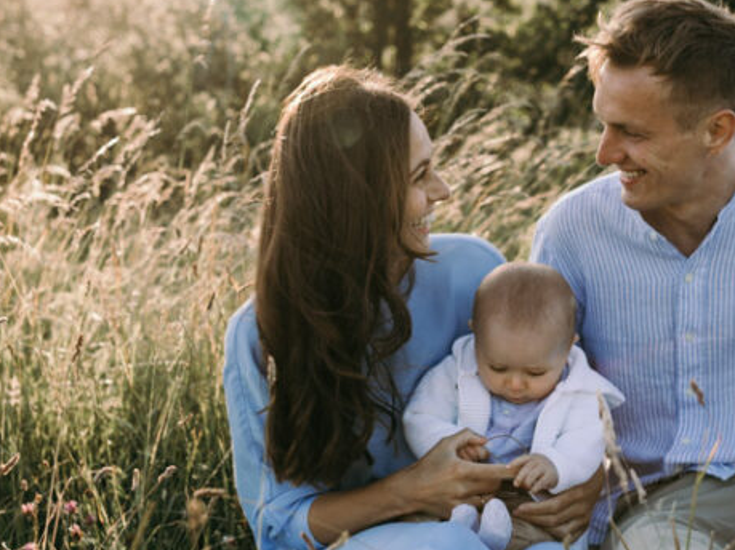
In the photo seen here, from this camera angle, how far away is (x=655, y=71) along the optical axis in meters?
2.93

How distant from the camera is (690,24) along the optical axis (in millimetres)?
2948

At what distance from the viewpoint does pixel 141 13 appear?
10.5 m

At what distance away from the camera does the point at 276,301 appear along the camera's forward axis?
2.89m

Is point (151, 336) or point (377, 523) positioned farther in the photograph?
point (151, 336)

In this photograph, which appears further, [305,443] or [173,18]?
[173,18]

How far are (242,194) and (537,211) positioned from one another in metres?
1.07

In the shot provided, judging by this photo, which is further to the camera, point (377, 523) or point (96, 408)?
point (96, 408)

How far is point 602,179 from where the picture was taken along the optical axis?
3.23 m

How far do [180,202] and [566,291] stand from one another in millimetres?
4365

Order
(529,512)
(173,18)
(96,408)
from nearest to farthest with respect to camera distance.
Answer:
(529,512), (96,408), (173,18)

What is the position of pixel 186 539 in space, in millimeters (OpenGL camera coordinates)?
(-467, -688, -3502)

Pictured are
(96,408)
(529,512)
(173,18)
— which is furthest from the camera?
(173,18)

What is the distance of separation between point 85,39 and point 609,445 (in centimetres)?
872

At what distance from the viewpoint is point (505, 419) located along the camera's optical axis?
2.97 meters

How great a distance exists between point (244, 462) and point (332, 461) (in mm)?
233

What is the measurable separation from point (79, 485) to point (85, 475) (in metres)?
0.25

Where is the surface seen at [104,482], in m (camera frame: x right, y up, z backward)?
(-0.71, -0.56, -3.67)

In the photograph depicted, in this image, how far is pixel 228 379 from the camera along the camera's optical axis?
3.01 metres

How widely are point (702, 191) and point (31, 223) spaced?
102 inches

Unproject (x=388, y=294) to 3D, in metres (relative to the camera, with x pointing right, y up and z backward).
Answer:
(0.05, -0.04, -2.91)

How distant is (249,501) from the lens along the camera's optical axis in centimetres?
303

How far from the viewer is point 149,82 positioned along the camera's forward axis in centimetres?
945
